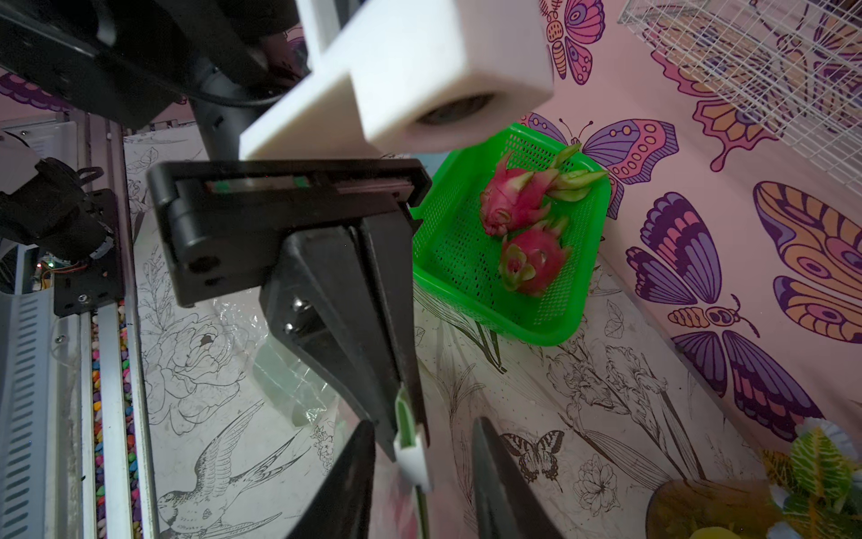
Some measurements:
Is the Euclidean distance from the gripper fingertips to the green basket located at (x=456, y=253) greater than 800 mm? Write 1 for yes and 0 for no.
0
Does a leftward translation of the gripper move it toward the pink dragon fruit located at (x=534, y=257)? Write 1 for yes and 0 for no.
0
